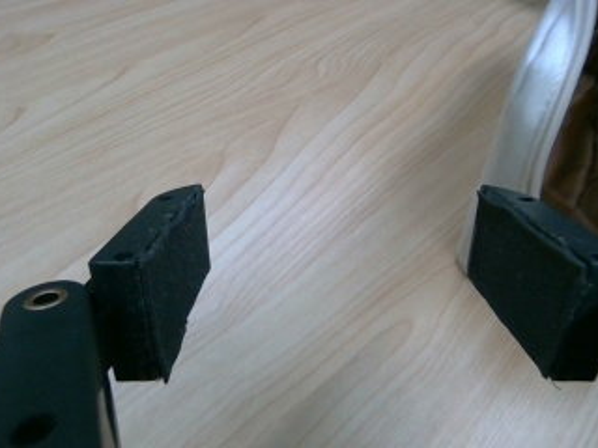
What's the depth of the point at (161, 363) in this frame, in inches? 3.1 in
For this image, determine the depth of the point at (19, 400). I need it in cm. 5.1 cm
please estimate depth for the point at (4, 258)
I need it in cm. 17.6 cm
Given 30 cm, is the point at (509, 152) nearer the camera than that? yes
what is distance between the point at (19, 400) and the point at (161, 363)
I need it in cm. 2.9 cm
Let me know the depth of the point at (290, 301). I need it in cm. 17.5 cm
